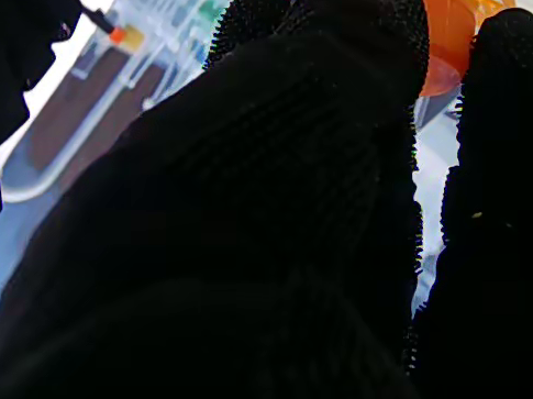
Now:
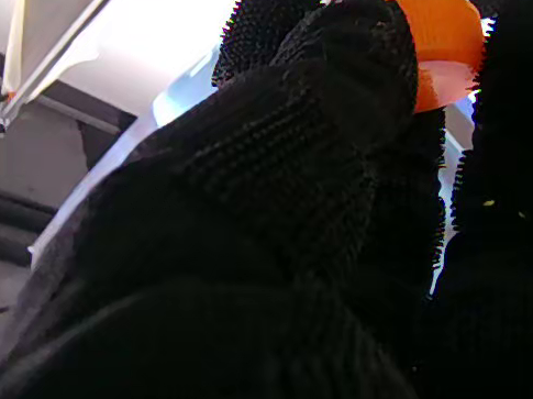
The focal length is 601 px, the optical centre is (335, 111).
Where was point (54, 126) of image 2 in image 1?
out of view
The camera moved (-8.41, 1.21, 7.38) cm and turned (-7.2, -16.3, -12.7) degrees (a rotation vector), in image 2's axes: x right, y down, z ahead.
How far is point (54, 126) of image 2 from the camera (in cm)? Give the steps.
Match in image 1: out of view, so can't triangulate
Depth ≈ 309.8 cm
